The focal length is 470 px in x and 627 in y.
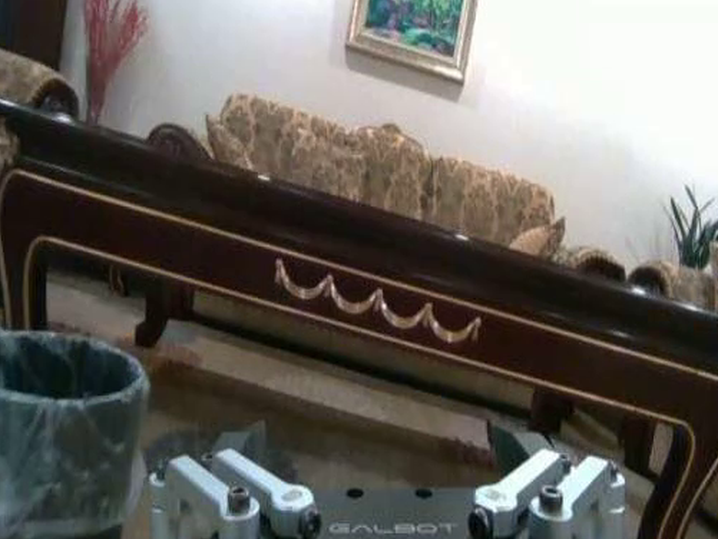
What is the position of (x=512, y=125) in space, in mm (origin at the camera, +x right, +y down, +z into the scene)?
(990, -698, 3007)

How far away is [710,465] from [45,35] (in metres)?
3.499

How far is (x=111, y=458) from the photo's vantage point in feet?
1.741

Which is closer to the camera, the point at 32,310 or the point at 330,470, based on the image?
the point at 32,310

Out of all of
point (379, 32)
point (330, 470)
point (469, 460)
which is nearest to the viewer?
point (330, 470)

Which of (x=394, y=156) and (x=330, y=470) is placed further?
(x=394, y=156)

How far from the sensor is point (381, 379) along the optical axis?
2.138 meters

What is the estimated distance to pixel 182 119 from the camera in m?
2.944

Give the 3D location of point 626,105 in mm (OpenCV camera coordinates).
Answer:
(1732, -795, 3004)

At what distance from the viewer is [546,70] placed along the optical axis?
3.000m

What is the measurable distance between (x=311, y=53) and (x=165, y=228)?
2217 millimetres

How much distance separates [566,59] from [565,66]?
0.035m

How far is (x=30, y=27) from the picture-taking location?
8.798 feet

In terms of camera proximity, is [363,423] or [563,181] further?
[563,181]

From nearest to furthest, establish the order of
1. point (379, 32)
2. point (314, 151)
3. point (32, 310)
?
point (32, 310), point (314, 151), point (379, 32)

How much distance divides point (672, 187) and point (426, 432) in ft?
7.927

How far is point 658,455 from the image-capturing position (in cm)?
176.0

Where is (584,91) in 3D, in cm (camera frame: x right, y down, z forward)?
(145.2, -86.4, 300.3)

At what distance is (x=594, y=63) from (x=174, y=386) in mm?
2914

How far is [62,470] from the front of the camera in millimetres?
477

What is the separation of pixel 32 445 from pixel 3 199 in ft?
2.274

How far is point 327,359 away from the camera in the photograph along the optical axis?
84.54 inches

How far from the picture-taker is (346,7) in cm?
297.2
